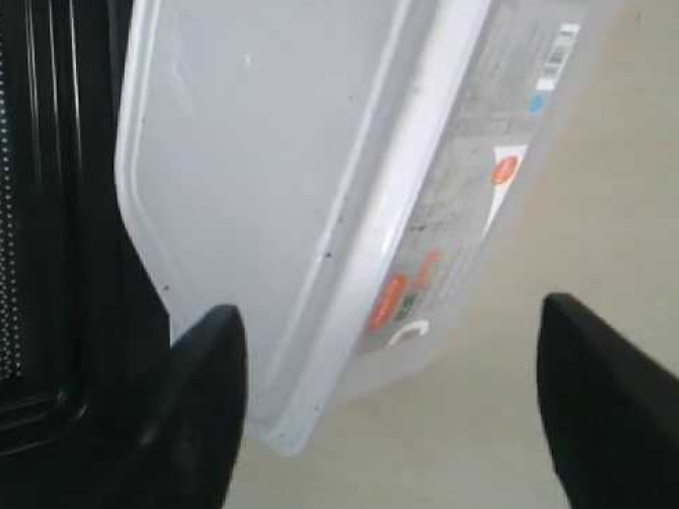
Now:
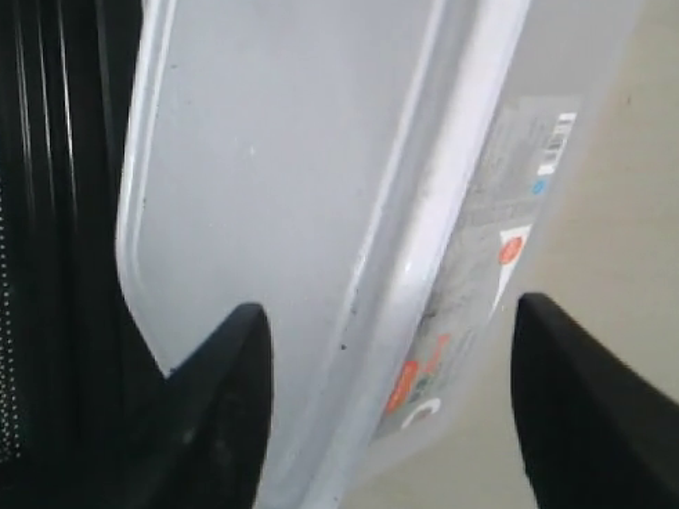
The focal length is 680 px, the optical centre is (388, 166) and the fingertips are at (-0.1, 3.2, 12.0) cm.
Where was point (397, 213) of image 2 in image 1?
[386, 117]
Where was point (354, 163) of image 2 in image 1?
[346, 68]
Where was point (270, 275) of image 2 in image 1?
[261, 186]
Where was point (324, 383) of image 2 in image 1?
[309, 290]
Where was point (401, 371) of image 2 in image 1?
[388, 284]
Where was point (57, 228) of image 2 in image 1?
[61, 161]
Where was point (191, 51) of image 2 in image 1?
out of view
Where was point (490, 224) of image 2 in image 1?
[483, 137]
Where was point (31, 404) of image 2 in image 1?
[33, 336]
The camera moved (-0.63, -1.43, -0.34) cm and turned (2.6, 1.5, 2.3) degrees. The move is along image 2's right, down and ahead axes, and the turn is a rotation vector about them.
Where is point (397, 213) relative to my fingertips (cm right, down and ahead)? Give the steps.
Same point in image 1: (386, 117)
Lens distortion: small
With the camera's turn undone = (386, 117) rotated by (-2.6, -1.5, -2.3) degrees = (367, 148)
Parallax in y = 148 - 213 = -65 px
Pixels from centre = 148 - 166 = -18 px
Depth = (focal length * move down - pixels from centre * move ahead) / parallax = (680 * (-1.43) - (-18) * (-0.34)) / (-65) = (-972.4 - 6.12) / (-65) = -978.52 / (-65) = 15.1 cm
Right of the camera = (x - centre x) * depth / focal length = (397 - 388) * 15.1 / 680 = 0.2 cm
Down from the camera = (y - centre y) * depth / focal length = (213 - 166) * 15.1 / 680 = 1.0 cm
From the fingertips = (right, down, depth) - fingertips = (0.2, 1.0, 15.1) - (-0.1, 3.2, 12.0) = (0.3, -2.2, 3.1) cm
Between the fingers? no
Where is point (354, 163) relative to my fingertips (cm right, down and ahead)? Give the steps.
Same point in image 1: (346, 68)
Lens distortion: small
With the camera's turn undone = (346, 68) rotated by (-2.6, -1.5, -2.3) degrees = (325, 101)
Parallax in y = 101 - 163 = -62 px
Pixels from centre = 101 - 166 = -65 px
Depth = (focal length * move down - pixels from centre * move ahead) / parallax = (680 * (-1.43) - (-65) * (-0.34)) / (-62) = (-972.4 - 22.1) / (-62) = -994.5 / (-62) = 16.0 cm
Right of the camera = (x - centre x) * depth / focal length = (354 - 388) * 16.0 / 680 = -0.8 cm
Down from the camera = (y - centre y) * depth / focal length = (163 - 166) * 16.0 / 680 = -0.1 cm
From the fingertips = (right, down, depth) - fingertips = (-0.8, -0.1, 16.0) - (-0.1, 3.2, 12.0) = (-0.7, -3.3, 4.0) cm
Between the fingers? no
